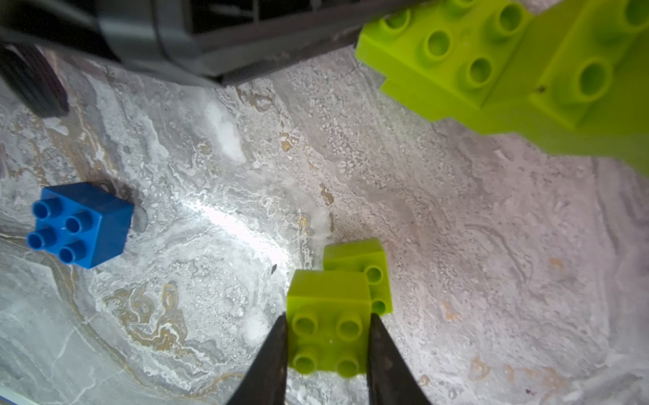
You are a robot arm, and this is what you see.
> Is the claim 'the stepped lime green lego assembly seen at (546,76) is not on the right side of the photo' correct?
no
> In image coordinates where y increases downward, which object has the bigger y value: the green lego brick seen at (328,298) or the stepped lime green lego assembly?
the green lego brick
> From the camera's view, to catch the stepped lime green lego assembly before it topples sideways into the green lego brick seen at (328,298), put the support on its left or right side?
left
